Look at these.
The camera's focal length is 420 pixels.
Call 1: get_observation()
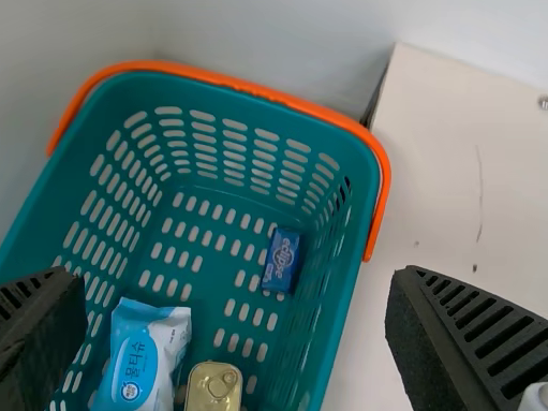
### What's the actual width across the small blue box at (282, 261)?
Somewhere near 3.6 cm.

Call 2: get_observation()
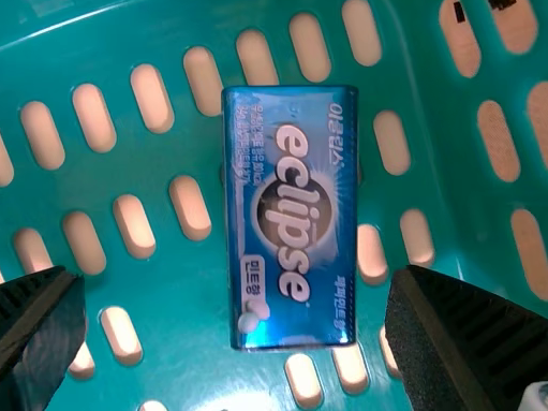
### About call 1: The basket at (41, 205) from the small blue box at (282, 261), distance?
Just about 26.8 cm.

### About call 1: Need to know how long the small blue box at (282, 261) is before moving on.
7.5 cm end to end.

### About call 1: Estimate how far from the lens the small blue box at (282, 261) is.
It's roughly 50.0 cm from the lens.

